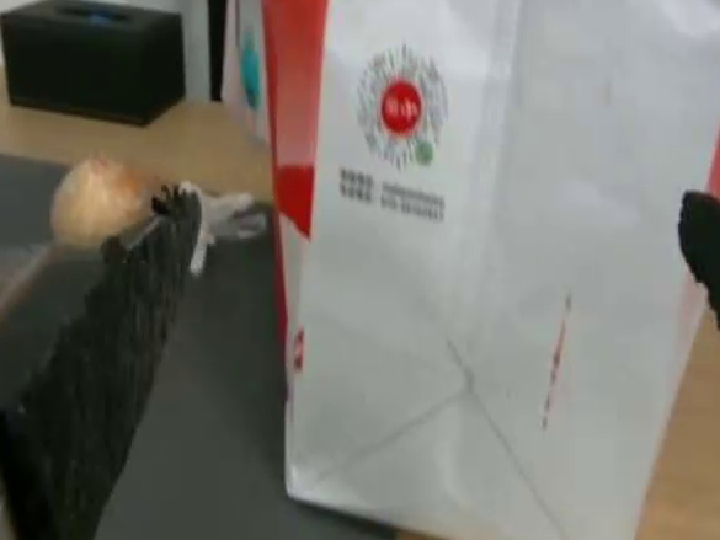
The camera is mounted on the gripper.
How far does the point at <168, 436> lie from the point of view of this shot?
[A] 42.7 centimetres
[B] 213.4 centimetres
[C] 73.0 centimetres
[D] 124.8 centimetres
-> A
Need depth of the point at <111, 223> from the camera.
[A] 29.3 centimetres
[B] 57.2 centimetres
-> B
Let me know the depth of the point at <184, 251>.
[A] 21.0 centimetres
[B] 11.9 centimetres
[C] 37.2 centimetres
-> B
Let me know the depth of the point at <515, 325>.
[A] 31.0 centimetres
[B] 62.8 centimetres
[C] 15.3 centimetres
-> A
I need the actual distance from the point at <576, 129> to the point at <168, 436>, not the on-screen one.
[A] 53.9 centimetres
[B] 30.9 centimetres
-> B
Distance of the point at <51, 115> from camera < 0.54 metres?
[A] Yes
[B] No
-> B
